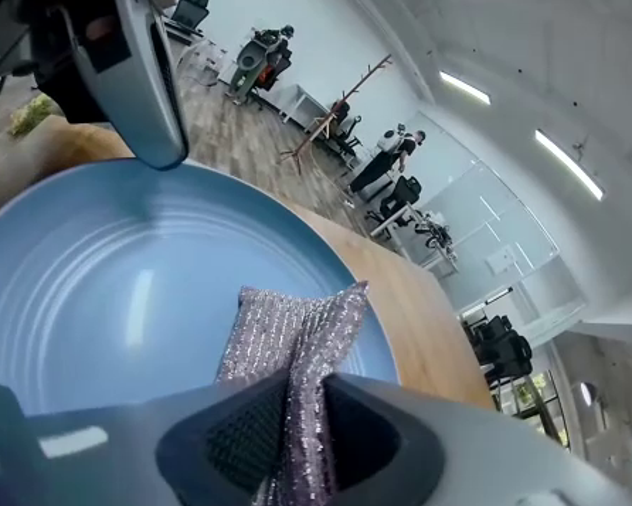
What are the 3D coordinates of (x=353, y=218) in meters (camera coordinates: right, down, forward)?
(0.562, -0.510, 3.186)

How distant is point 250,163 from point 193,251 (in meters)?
2.133

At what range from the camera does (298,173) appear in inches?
106.66

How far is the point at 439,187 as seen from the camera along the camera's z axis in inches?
157.41

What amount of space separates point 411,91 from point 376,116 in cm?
107.2

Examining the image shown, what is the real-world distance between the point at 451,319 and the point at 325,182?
3029 millimetres

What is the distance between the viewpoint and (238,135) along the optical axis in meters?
2.235

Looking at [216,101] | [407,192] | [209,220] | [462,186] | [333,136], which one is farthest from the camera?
[333,136]

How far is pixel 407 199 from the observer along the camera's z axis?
10.273ft

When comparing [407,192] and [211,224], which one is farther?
[407,192]

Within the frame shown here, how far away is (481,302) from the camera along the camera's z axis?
3121 millimetres

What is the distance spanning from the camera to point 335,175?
13.182 feet

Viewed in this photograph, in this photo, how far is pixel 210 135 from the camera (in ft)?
5.946

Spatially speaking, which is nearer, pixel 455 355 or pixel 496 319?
pixel 455 355

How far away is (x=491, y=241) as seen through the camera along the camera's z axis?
3182mm

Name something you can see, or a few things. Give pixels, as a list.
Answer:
- scrubber (295, 336)
- plate (89, 299)

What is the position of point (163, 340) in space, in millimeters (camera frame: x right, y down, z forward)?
(-87, 50, 99)

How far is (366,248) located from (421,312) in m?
0.180
